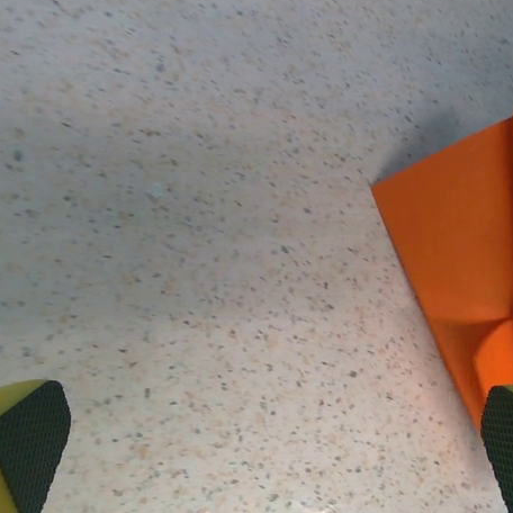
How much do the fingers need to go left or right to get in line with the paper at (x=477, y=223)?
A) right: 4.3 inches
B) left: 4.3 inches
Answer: A
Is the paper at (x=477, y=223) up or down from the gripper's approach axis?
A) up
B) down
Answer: B
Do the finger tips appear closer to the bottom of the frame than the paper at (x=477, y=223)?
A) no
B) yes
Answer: B
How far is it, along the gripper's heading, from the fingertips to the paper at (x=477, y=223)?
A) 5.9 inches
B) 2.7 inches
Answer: A
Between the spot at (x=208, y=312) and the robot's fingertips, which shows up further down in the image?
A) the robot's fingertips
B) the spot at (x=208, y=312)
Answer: A
